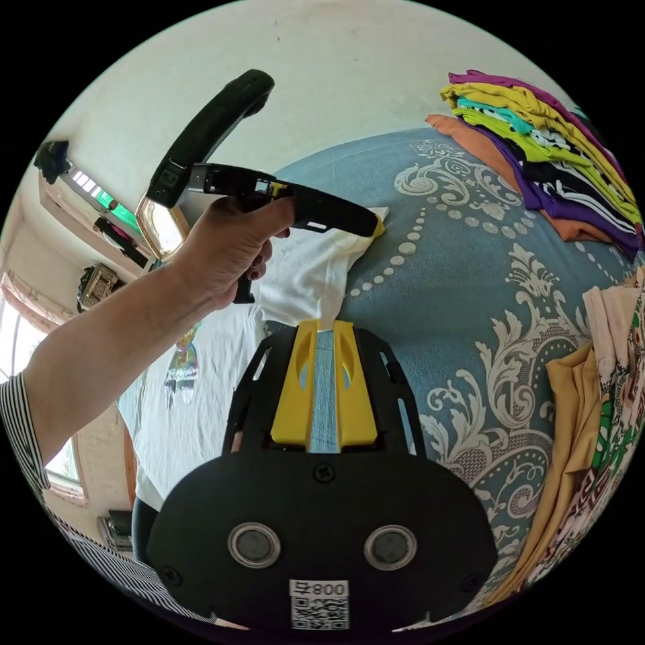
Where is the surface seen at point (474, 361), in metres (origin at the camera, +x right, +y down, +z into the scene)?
(0.126, 0.028, 0.127)

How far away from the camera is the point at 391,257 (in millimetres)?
203

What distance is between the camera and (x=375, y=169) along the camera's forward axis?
0.935 ft

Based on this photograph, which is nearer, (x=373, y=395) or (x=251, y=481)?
(x=251, y=481)

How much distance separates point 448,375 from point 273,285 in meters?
0.247

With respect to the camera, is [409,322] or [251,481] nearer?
[251,481]

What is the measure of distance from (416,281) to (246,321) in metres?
0.233

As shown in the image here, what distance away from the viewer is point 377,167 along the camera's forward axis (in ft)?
0.937

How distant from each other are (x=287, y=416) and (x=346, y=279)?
0.602 feet

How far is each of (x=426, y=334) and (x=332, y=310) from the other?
9.9 cm

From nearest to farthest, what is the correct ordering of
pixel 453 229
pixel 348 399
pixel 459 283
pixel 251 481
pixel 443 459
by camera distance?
pixel 251 481
pixel 348 399
pixel 443 459
pixel 459 283
pixel 453 229

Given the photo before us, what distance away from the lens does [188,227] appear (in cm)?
65.9

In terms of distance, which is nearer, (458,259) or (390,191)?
(458,259)

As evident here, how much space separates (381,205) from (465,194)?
0.131 metres

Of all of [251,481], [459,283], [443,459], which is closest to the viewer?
[251,481]

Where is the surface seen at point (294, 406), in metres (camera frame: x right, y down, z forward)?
(-0.012, 0.030, 0.068)

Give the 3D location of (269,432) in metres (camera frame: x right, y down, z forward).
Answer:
(-0.020, 0.038, 0.060)

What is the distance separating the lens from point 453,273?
0.162 meters

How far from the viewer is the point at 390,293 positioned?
18.7 centimetres

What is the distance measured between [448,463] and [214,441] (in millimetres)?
283

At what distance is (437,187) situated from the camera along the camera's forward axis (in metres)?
0.210

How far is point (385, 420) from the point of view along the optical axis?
63 mm

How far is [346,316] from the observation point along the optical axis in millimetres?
201
